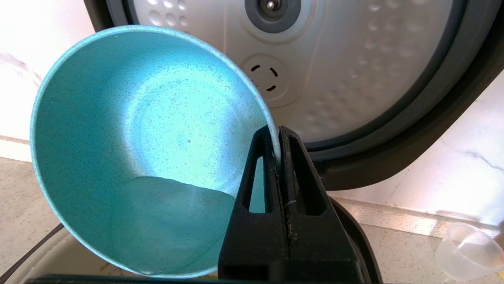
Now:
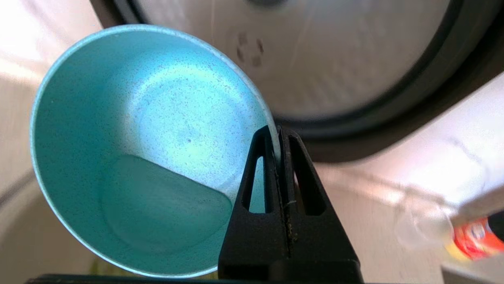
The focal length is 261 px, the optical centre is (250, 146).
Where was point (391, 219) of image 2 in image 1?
[429, 251]
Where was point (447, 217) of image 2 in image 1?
[490, 237]
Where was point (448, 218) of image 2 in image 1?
[492, 238]
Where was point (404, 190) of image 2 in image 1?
[434, 217]
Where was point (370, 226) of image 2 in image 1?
[408, 263]
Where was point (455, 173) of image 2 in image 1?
[483, 187]
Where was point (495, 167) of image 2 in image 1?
out of view
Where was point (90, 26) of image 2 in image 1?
hidden
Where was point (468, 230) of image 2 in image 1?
out of view
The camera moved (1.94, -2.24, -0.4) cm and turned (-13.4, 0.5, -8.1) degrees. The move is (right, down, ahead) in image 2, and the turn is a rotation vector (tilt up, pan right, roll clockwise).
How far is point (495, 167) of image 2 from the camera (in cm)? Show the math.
In image 1: out of view, so can't triangulate
Depth by eye ~ 37.4 cm
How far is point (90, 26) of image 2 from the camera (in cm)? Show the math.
In image 1: hidden, so can't triangulate
Depth by eye ~ 35.3 cm
